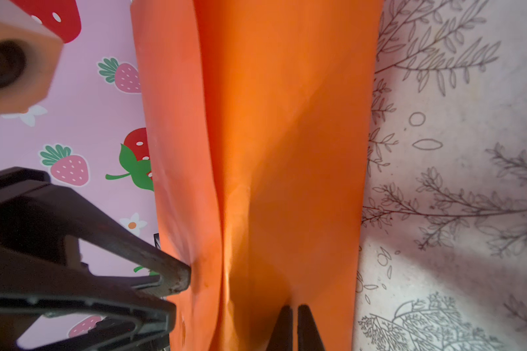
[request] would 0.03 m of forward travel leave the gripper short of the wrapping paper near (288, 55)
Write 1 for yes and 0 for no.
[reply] 0
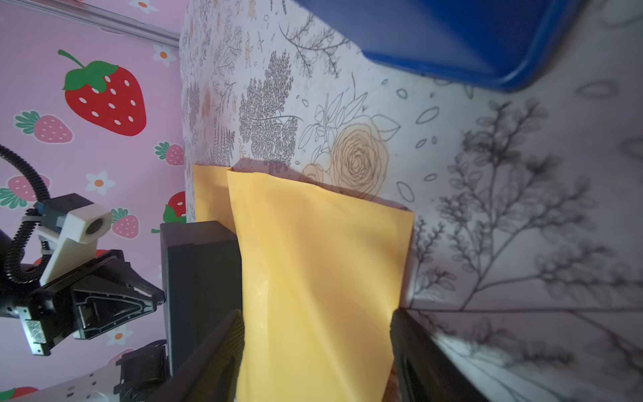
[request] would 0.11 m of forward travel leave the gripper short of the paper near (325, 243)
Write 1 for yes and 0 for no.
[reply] 0
